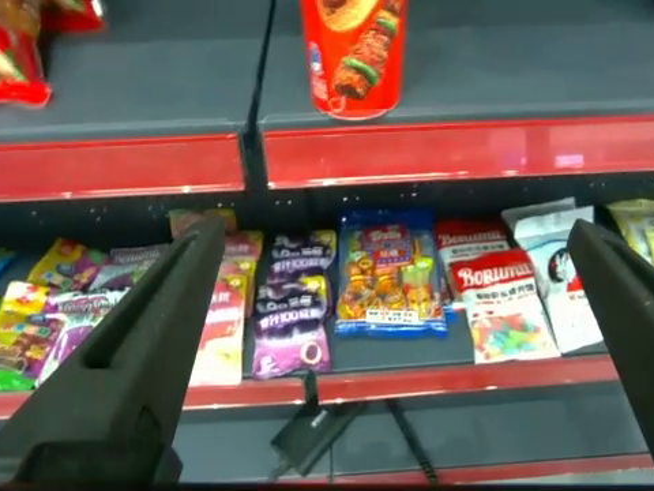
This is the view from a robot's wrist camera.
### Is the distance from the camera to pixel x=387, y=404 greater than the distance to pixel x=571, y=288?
Yes

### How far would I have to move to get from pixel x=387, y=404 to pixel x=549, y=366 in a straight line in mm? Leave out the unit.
447

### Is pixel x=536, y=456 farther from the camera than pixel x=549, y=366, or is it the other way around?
pixel x=536, y=456

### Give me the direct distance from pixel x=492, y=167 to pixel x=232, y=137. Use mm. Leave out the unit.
187

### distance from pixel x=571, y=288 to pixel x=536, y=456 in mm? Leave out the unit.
451

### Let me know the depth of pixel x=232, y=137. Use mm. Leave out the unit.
319

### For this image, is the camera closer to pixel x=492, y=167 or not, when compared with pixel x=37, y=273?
Yes

